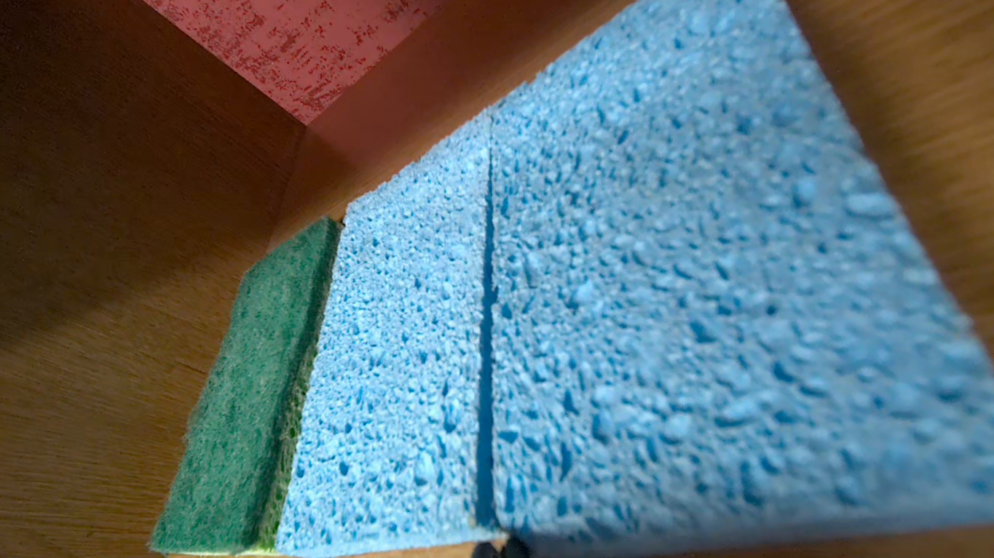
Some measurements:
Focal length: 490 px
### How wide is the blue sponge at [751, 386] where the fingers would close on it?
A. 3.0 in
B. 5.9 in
A. 3.0 in

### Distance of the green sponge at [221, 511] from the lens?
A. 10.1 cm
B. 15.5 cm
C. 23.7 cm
B. 15.5 cm

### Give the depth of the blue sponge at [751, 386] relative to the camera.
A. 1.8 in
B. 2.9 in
B. 2.9 in

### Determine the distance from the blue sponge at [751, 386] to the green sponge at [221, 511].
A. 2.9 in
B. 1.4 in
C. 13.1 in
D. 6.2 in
D. 6.2 in

